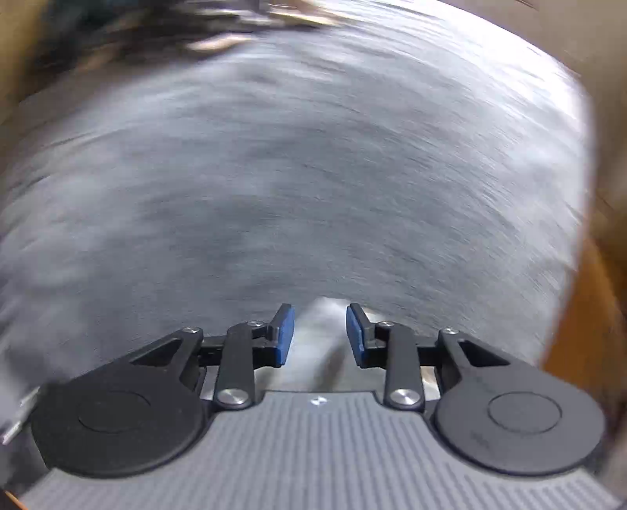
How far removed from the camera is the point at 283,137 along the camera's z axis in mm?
356

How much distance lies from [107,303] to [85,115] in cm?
48.2

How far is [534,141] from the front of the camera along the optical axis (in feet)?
1.247

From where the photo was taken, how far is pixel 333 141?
1.147 ft

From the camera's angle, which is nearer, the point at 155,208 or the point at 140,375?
the point at 140,375

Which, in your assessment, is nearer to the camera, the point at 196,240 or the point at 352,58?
the point at 196,240

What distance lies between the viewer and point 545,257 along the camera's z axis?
28.1 cm

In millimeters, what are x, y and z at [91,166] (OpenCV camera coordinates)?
(-361, -119, 349)

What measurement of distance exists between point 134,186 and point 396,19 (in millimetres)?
780

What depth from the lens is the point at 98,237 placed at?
0.926 feet

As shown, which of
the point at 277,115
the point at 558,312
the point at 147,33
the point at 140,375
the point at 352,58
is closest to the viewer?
the point at 140,375

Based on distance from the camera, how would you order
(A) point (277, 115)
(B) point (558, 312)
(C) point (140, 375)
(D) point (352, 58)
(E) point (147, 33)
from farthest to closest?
(E) point (147, 33) > (D) point (352, 58) > (A) point (277, 115) > (B) point (558, 312) > (C) point (140, 375)

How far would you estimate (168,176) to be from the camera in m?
0.326

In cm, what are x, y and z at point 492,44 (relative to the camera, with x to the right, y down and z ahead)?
(51.8, -59.0, 60.4)

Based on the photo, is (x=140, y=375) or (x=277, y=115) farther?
(x=277, y=115)

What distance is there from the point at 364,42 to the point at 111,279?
2.085 feet

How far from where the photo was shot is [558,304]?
0.851ft

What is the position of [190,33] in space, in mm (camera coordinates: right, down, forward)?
(-306, -497, 513)

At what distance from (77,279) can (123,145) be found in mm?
230

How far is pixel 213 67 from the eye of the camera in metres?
0.482

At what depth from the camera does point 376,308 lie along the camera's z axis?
0.251 metres

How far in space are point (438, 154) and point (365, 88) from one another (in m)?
0.174

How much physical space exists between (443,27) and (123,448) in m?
0.969
